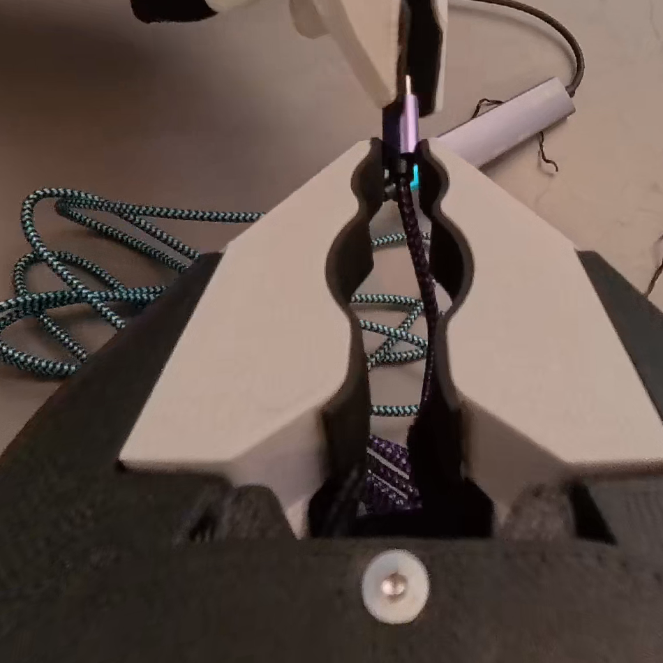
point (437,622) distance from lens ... 5.4 cm
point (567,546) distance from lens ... 5.6 cm
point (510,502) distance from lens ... 7.7 cm
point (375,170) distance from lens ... 11.6 cm
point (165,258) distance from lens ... 22.6 cm
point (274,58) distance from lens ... 26.0 cm
